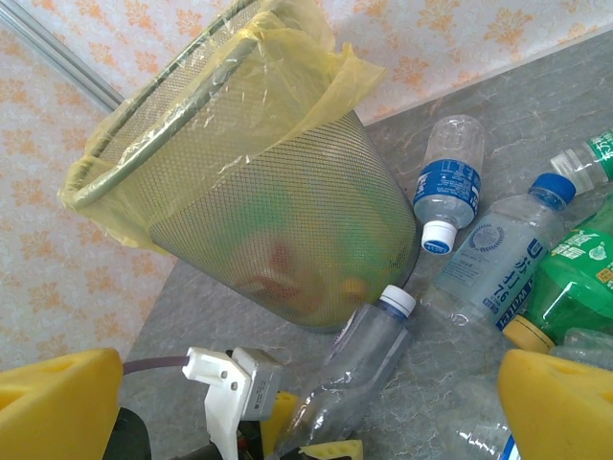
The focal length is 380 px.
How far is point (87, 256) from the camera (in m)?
0.724
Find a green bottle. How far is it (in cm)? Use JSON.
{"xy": [571, 296], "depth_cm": 25.1}
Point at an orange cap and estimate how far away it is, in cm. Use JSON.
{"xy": [522, 333], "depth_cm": 26.3}
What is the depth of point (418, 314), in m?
0.372
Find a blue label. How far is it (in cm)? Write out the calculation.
Position in the image: (450, 177)
Edge pixels: (418, 179), (479, 189)
Size in pixels = sqrt((479 - 418)^2 + (189 - 179)^2) = 62 px
Real size ≈ 6.1 cm
Depth = focal length * real size / size in pixels = 380 * 6.1 / 62 = 37.4 cm
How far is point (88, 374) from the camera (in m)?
0.080
